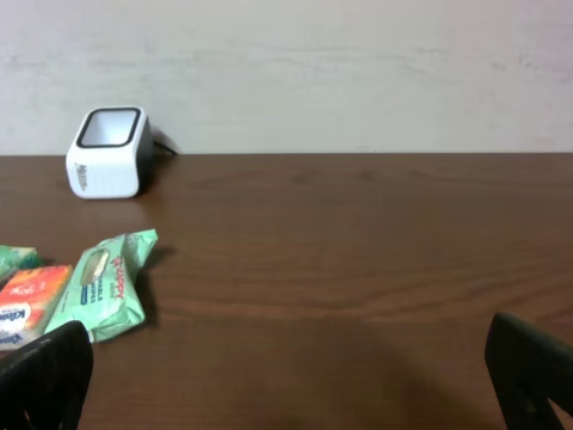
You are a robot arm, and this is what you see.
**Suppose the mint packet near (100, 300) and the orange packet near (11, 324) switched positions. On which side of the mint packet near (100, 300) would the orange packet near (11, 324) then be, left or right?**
Right

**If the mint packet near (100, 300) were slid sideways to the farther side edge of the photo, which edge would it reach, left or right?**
Right

